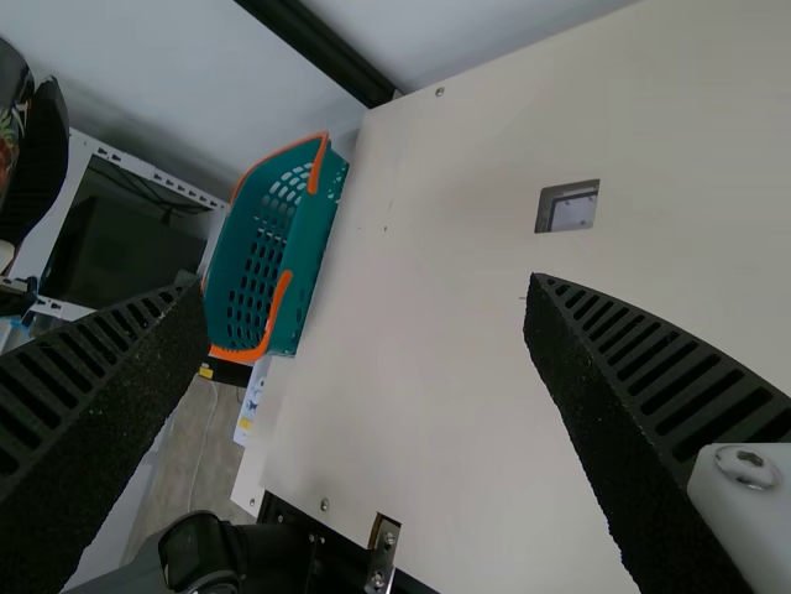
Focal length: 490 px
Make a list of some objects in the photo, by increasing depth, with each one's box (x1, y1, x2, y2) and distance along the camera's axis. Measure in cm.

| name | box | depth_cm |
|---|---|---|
| black metal bracket | [257, 491, 438, 594] | 54.9 |
| black metal bracket | [236, 0, 397, 109] | 66.0 |
| teal plastic basket | [204, 132, 347, 363] | 93.2 |
| white metal frame | [9, 129, 230, 321] | 104.2 |

